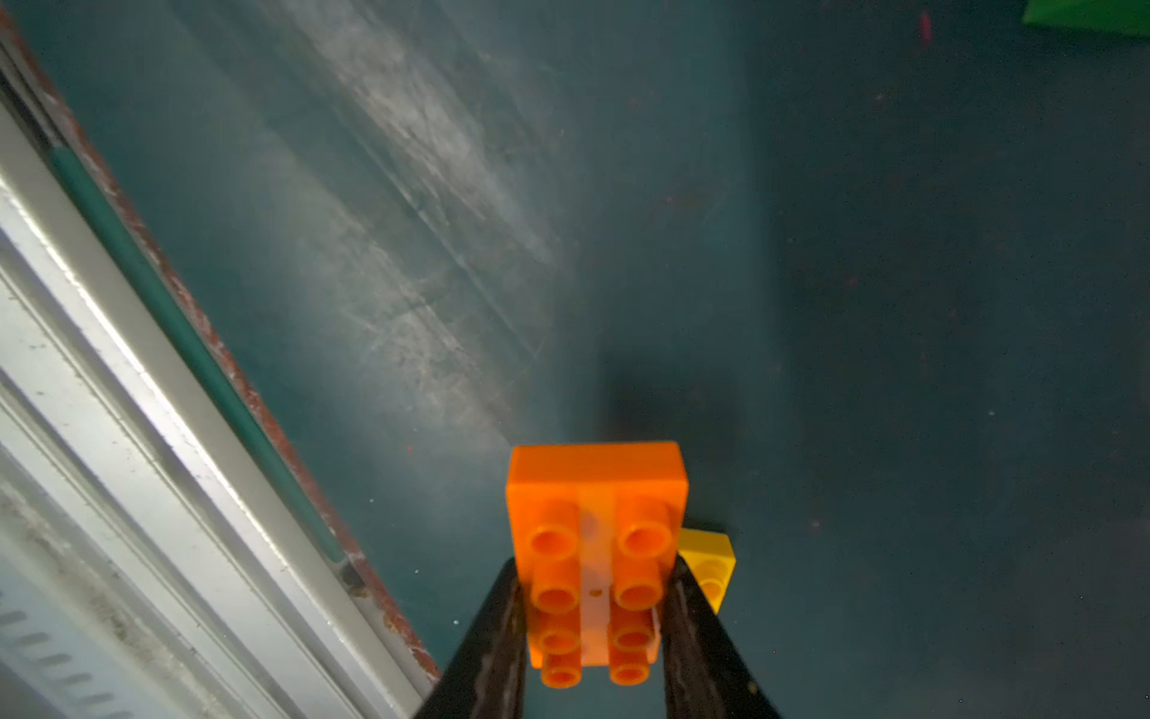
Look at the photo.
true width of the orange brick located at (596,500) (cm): 3.0
